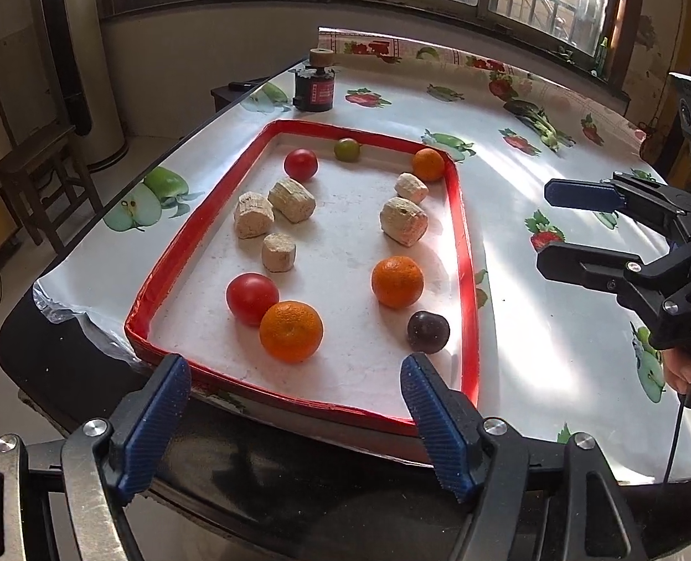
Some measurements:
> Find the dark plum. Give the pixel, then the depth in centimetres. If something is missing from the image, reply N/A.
(428,332), 20.5 centimetres
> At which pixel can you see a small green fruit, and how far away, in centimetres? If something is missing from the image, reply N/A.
(346,149), 34.9 centimetres
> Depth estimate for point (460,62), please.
about 55.8 centimetres
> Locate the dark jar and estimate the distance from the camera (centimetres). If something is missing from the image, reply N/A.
(315,88), 42.3 centimetres
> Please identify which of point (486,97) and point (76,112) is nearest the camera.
point (486,97)
